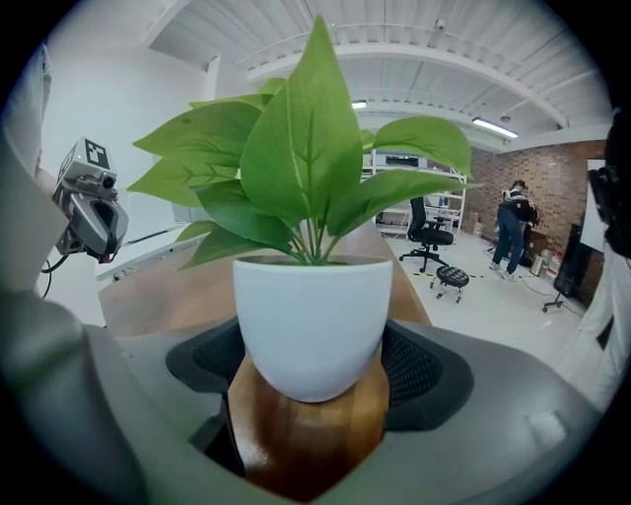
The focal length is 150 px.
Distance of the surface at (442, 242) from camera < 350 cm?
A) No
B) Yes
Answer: B) Yes
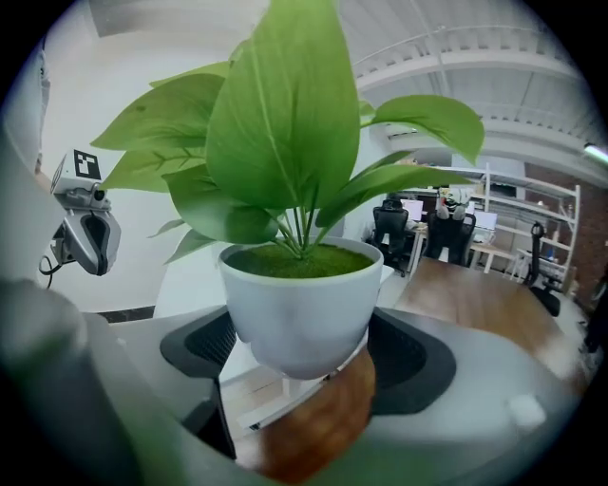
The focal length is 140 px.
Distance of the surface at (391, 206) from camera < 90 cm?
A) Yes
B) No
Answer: B) No
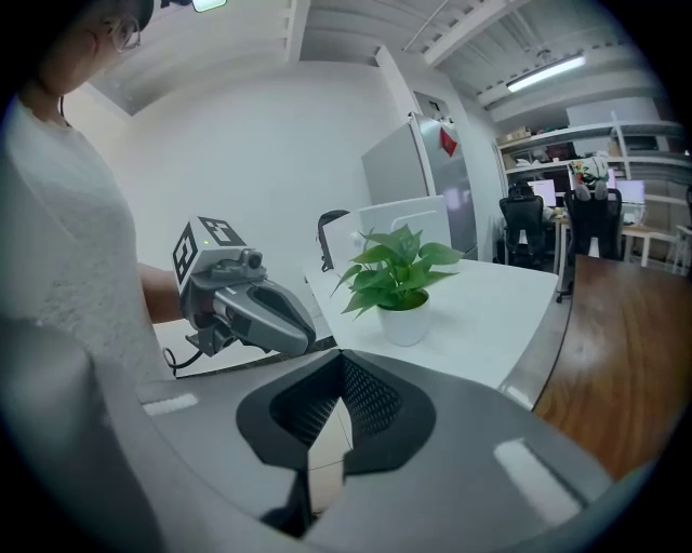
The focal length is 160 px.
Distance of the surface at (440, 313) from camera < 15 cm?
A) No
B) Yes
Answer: A) No
